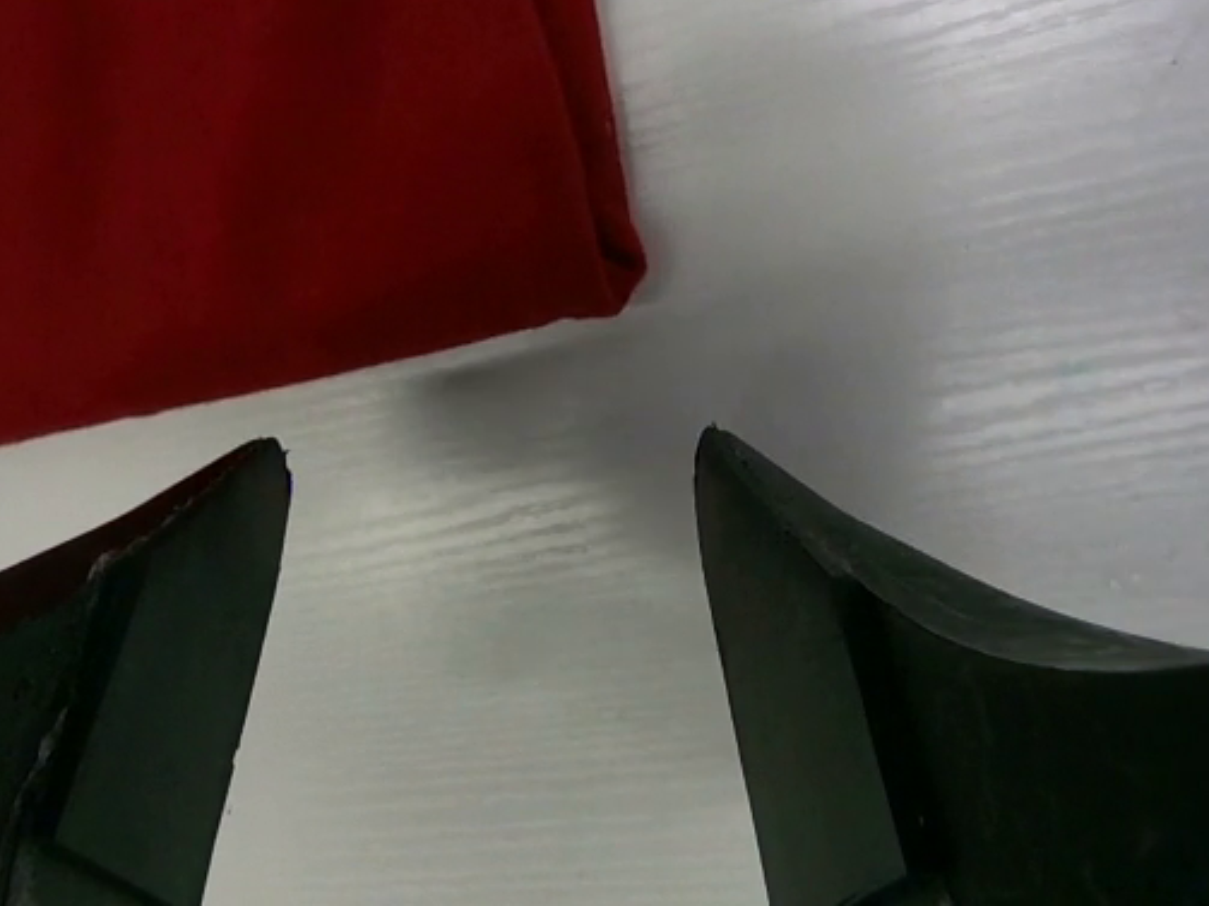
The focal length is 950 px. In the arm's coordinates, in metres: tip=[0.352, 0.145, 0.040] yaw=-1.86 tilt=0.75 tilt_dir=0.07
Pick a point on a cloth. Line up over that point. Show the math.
Cloth: at (179, 82)
Where the gripper would land: (529, 426)
Offset right in the image ≈ -0.058 m
Offset up in the image ≈ 0.060 m
Image right, in the arm's axes = (cos(yaw), sin(yaw)) = (cos(-1.86), sin(-1.86)) = (-0.285, -0.958)
Image up, in the arm's axes = (-sin(yaw), cos(yaw)) = (0.958, -0.285)
Move = offset right × image right + offset up × image up = -0.058 × (-0.285, -0.958) + 0.060 × (0.958, -0.285) = (0.074, 0.038) m
Target = tip + move = (0.352, 0.145) + (0.074, 0.038) = (0.426, 0.183) m
Distance to move = √(0.074² + 0.038²) = 0.083 m
Lined up to begin with (within 0.02 m)? 0.083 ≥ 0.02, so no
